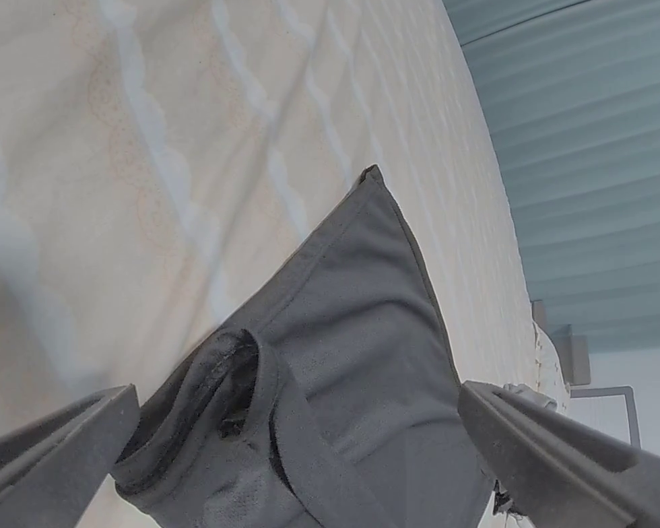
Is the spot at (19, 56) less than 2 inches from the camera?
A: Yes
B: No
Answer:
B: No
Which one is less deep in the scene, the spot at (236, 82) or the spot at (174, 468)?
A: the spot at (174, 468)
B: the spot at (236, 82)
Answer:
A: the spot at (174, 468)
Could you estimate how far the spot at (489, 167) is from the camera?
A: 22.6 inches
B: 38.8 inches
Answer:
B: 38.8 inches
